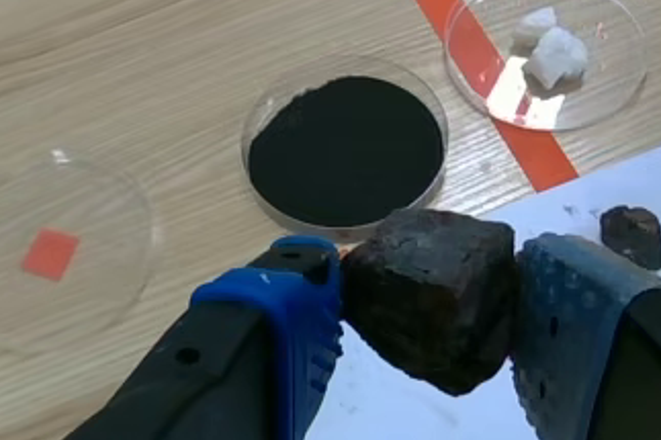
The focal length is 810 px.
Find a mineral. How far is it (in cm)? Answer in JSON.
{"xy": [434, 289], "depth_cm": 14.0}
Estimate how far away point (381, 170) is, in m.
0.34
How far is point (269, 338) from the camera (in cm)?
12.3
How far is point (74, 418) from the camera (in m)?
0.30
